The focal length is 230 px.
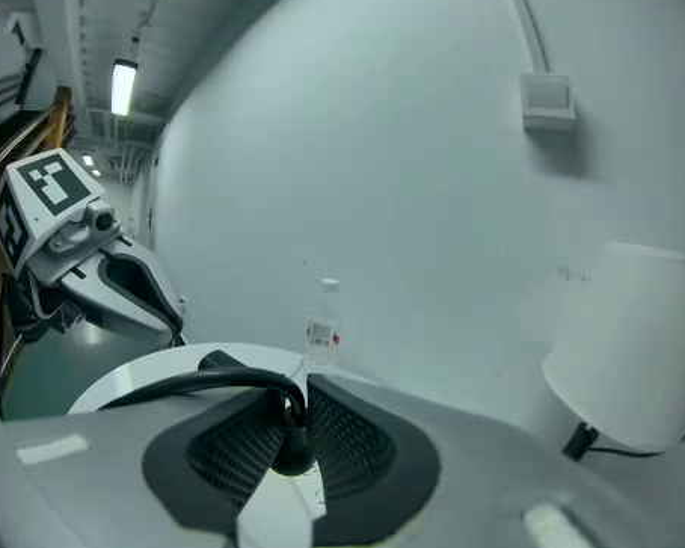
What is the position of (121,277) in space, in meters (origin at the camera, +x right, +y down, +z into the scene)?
(-0.208, 0.005, 0.156)

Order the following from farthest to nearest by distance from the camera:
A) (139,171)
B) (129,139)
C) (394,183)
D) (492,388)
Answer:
(139,171) > (129,139) > (394,183) > (492,388)

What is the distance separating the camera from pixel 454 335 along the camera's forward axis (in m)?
0.402

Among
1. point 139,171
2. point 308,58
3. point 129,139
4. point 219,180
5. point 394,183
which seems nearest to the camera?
point 394,183

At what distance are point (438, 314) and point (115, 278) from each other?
479 millimetres

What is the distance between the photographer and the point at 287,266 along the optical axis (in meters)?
0.666

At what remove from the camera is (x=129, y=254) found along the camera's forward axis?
6.18 inches

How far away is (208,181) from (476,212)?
48.01 inches

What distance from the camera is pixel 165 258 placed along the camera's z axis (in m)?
1.816

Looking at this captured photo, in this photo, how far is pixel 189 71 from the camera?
4.816 feet

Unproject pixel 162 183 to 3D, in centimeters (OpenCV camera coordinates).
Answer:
(-196.9, -101.7, 193.9)

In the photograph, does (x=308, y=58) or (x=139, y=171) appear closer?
(x=308, y=58)

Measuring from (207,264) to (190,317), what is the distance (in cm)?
52.5

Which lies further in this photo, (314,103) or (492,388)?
(314,103)

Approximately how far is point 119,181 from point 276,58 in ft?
17.878

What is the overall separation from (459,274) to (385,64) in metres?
0.493

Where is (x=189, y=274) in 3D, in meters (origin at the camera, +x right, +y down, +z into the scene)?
(-1.007, 0.006, 1.299)

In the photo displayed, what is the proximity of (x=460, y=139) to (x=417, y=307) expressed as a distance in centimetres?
32.1

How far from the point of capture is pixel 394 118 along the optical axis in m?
0.433

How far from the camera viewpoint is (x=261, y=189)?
2.393ft

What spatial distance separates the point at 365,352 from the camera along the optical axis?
1.693 feet

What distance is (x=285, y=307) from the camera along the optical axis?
0.683 metres

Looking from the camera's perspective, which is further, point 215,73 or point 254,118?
point 215,73
